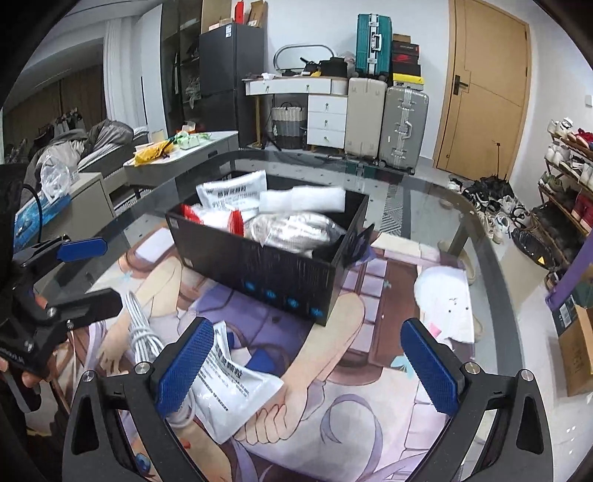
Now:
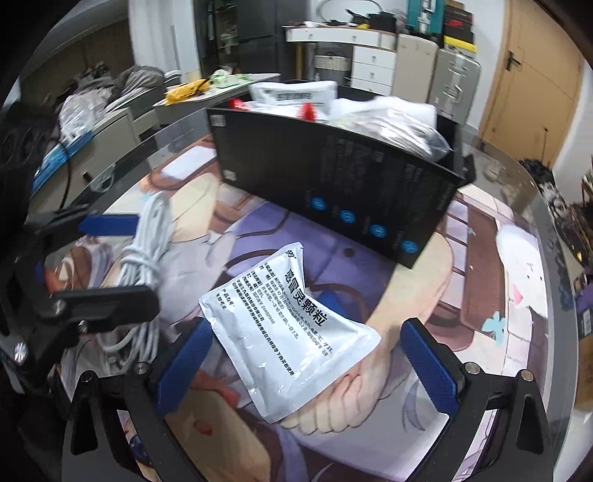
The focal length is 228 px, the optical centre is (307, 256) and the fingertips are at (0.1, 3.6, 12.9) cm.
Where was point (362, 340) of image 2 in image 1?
[267, 385]
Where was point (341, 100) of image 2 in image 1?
[267, 192]
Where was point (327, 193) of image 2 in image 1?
[254, 279]
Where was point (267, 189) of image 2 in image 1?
[215, 274]
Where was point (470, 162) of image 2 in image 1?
[363, 237]
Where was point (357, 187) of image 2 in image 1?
[270, 276]
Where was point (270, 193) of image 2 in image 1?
[218, 277]
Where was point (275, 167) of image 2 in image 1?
[217, 261]
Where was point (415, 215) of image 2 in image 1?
[312, 292]
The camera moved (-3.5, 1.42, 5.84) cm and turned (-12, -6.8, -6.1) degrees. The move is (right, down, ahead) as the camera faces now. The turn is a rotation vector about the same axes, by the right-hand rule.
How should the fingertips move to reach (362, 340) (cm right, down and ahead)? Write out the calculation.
In image 1: (267, 385)
Lens distortion: too large to triangulate
Depth ~ 10.3 cm
Right of the camera ~ 2.6 cm
Down from the camera ~ 4.0 cm
Offset = (right, down, depth) - fingertips = (2.6, 4.0, 10.3) - (0.1, 3.6, 12.9) = (2.5, 0.4, -2.6) cm
Would closing now pinch that exact spot? maybe
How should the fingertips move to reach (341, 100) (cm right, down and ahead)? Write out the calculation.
In image 1: (267, 192)
Lens distortion: too large to triangulate
Depth ~ 16.0 cm
Right of the camera ~ 2.8 cm
Down from the camera ~ -13.4 cm
Offset = (right, down, depth) - fingertips = (2.8, -13.4, 16.0) - (0.1, 3.6, 12.9) = (2.7, -17.0, 3.1) cm
Would closing now pinch that exact spot? no
